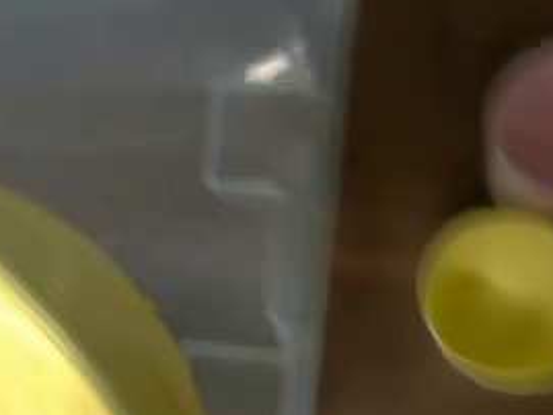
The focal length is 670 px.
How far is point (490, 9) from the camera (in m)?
0.401
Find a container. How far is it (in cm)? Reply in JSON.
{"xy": [99, 70], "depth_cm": 44.4}
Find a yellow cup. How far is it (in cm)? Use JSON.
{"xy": [510, 286], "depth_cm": 32.6}
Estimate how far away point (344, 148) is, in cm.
41.0
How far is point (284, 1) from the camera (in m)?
0.349
